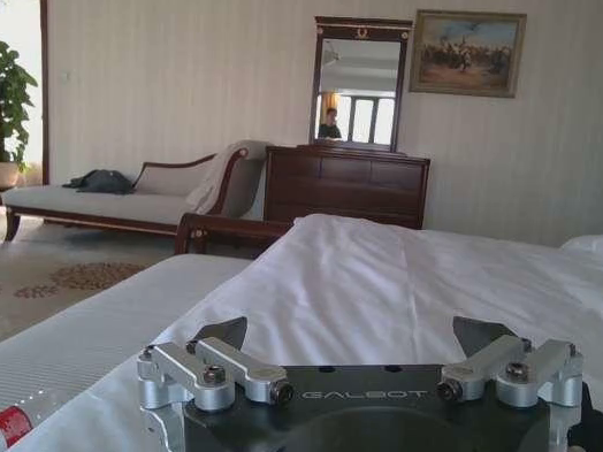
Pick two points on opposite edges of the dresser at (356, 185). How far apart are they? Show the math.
Actual span ≈ 114.2 cm
Opposite edges: (266, 181), (425, 189)
Span in the image = sqrt((425 - 266)^2 + (189 - 181)^2) = 159 px
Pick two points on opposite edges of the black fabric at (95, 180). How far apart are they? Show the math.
Actual span ≈ 46.6 cm
Opposite edges: (73, 179), (132, 183)
Span in the image = sqrt((132 - 73)^2 + (183 - 179)^2) = 59 px
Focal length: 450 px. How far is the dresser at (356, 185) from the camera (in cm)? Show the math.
Depth = focal length * actual span / span in the image = 450 * 114.2 / 159 = 323.2 cm
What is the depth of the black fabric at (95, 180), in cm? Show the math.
Depth = focal length * actual span / span in the image = 450 * 46.6 / 59 = 355.4 cm
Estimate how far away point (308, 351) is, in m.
0.630
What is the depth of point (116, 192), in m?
3.632
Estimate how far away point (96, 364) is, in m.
0.882
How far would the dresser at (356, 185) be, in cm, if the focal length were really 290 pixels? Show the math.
Depth = focal length * actual span / span in the image = 290 * 114.2 / 159 = 208.3 cm
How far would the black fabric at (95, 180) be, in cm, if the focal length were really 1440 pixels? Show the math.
Depth = focal length * actual span / span in the image = 1440 * 46.6 / 59 = 1137.4 cm
